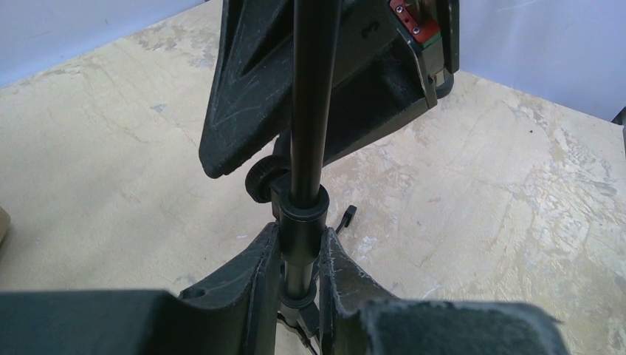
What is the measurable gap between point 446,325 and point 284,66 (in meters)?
0.083

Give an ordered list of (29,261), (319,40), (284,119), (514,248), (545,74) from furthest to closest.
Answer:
(545,74)
(514,248)
(29,261)
(284,119)
(319,40)

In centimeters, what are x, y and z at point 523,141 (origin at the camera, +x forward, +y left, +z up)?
(39.8, -26.0, 4.9)

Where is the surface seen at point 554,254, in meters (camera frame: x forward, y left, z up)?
(0.295, -0.222, -0.069)

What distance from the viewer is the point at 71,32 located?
45.4 cm

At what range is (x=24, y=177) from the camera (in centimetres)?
30.2

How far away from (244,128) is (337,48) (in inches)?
1.46

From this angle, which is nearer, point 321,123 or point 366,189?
point 321,123

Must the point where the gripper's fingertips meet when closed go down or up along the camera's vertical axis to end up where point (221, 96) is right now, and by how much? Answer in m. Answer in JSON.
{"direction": "up", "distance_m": 0.052}

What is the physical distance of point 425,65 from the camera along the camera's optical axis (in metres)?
0.112

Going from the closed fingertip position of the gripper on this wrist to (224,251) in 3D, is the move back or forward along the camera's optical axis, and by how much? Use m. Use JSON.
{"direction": "forward", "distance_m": 0.121}

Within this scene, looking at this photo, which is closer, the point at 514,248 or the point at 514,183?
the point at 514,248

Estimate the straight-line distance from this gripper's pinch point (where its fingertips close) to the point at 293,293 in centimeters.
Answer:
3.5

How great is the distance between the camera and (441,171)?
1.155 feet

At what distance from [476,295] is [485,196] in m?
0.115

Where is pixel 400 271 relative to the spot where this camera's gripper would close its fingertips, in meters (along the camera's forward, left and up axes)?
(0.123, -0.079, -0.054)

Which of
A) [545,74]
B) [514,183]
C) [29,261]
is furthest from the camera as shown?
[545,74]

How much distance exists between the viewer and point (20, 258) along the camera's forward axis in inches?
9.87

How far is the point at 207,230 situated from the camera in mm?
281

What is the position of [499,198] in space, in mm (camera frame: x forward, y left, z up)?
(334, -192, -19)

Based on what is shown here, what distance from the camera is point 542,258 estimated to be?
290 mm

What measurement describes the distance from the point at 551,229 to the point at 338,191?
0.215 meters

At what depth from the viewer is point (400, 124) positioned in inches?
5.72

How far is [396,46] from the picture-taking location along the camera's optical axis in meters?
0.118

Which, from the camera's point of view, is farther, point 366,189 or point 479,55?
point 479,55

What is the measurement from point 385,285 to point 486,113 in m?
0.302

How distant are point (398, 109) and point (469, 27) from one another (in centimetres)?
44.8
